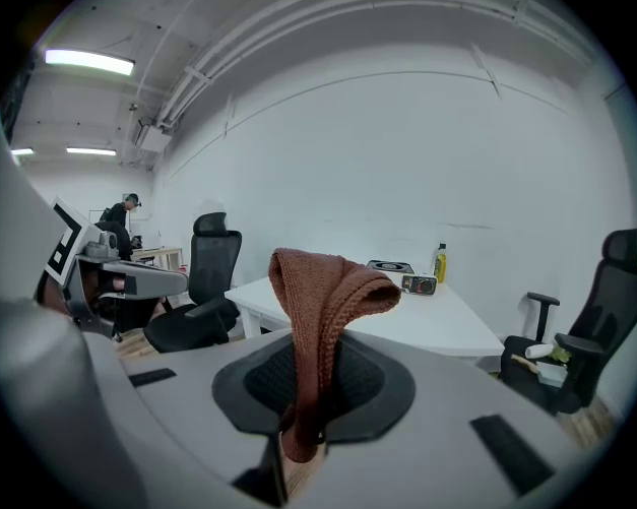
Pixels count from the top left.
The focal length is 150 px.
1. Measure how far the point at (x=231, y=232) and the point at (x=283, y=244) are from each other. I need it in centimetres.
About 38.9 cm
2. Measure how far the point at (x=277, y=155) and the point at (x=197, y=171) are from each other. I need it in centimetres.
About 152.0 cm
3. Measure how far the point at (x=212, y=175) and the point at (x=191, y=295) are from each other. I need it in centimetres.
About 136.7 cm
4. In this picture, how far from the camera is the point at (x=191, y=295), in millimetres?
About 999 mm
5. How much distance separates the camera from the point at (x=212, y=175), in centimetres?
About 147.7 cm
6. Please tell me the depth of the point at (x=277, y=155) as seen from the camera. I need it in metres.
About 1.074 m
